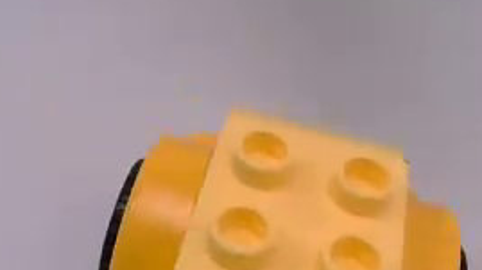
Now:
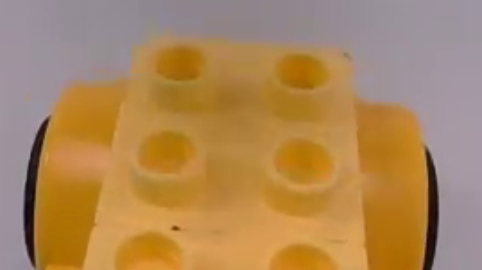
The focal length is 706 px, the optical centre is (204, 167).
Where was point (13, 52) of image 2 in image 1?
[53, 89]
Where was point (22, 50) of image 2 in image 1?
[61, 88]
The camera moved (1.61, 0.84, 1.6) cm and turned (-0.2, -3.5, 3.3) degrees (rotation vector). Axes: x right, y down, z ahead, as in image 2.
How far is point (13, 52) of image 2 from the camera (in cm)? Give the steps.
Same point in image 1: (53, 89)
Lens distortion: small
Without the rotation = (53, 89) rotated by (0.2, 3.5, -3.3) degrees = (93, 95)
Shift in x = 93 − 13 = 80 px
Pixels from centre = 93 − 204 = -111 px
Depth = (focal length × move right − pixels from centre × move ahead) ÷ shift = (706 × 1.61 − (-111) × 1.6) ÷ 80 = (1136.66 − (-177.6)) ÷ 80 = 1314.26 ÷ 80 = 16.4 cm
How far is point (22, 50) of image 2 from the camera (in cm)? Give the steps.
Same point in image 1: (61, 88)
Lens distortion: small
Without the rotation = (61, 88) rotated by (0.2, 3.5, -3.3) degrees = (101, 93)
Shift in x = 101 − 22 = 79 px
Pixels from centre = 101 − 204 = -103 px
Depth = (focal length × move right − pixels from centre × move ahead) ÷ shift = (706 × 1.61 − (-103) × 1.6) ÷ 79 = (1136.66 − (-164.8)) ÷ 79 = 1301.46 ÷ 79 = 16.5 cm
